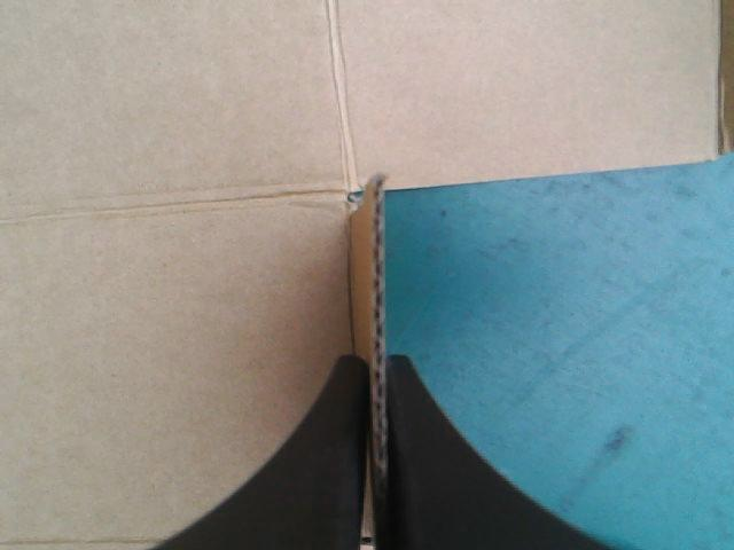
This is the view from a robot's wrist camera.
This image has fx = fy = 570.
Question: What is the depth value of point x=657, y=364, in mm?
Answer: Looking through the camera, point x=657, y=364 is about 172 mm away.

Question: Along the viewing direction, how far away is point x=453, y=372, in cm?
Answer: Point x=453, y=372 lies at roughly 17.6 cm from the camera.

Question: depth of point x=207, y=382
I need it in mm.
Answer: In this image, the depth of point x=207, y=382 is roughly 180 mm.

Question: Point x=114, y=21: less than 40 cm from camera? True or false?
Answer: True

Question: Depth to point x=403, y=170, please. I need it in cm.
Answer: Seen from the camera, point x=403, y=170 lies at a depth of 16.6 cm.

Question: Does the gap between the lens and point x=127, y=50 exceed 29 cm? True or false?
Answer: False

